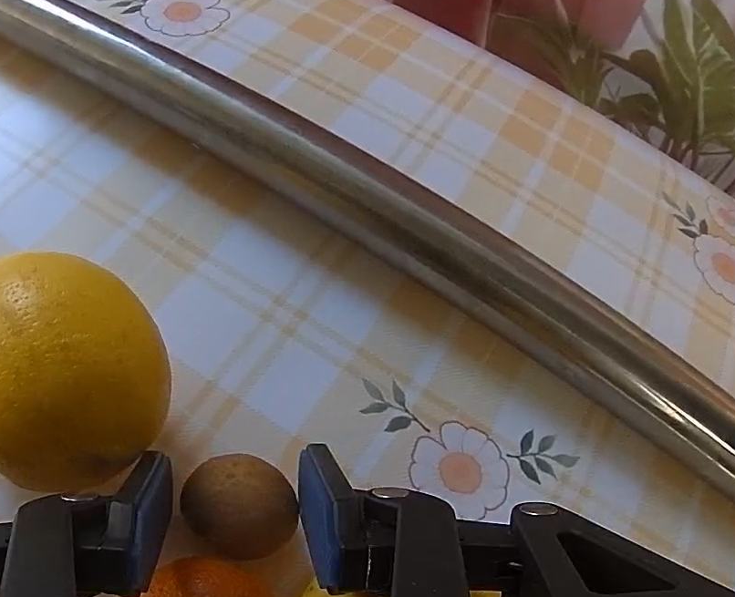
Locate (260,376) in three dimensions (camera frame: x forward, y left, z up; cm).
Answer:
(19.9, 3.1, -2.3)

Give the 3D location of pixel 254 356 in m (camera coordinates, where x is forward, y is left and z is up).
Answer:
(0.202, 0.033, -0.017)

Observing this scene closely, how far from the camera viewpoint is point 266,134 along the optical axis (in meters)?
0.216

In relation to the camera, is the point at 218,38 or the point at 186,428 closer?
the point at 186,428

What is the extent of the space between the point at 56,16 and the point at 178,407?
162 mm

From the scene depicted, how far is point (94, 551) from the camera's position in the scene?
8.7 cm

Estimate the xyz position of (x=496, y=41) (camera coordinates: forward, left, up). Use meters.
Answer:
(0.609, -0.129, 0.240)

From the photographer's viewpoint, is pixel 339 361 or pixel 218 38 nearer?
pixel 339 361

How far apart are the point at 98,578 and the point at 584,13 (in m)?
0.593

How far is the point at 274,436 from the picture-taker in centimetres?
19.0

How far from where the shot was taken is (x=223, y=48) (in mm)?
276

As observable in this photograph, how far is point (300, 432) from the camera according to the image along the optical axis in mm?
192

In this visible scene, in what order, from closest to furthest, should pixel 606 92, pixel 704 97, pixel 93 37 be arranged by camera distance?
pixel 93 37
pixel 704 97
pixel 606 92

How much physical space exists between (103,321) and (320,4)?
0.228m

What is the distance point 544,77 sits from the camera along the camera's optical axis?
608 millimetres

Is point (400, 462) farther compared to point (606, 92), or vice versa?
point (606, 92)

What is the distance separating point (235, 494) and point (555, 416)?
4.25 inches

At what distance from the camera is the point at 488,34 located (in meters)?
0.609

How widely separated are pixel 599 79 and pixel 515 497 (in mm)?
494

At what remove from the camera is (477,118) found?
0.940 ft

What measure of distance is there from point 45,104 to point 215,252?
0.098 meters

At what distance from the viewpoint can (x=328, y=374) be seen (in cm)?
20.4

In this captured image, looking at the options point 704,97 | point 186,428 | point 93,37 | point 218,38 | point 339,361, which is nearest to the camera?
point 186,428
